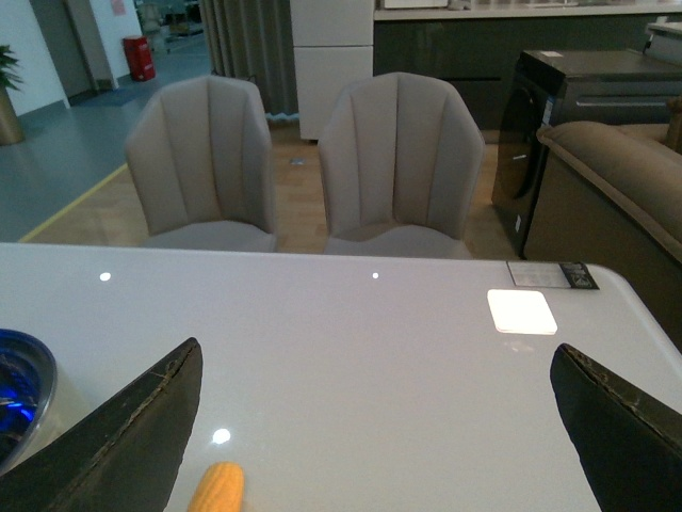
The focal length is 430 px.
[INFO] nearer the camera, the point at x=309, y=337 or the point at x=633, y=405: the point at x=633, y=405
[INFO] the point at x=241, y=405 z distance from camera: 20 in
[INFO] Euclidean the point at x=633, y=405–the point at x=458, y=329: 22 in
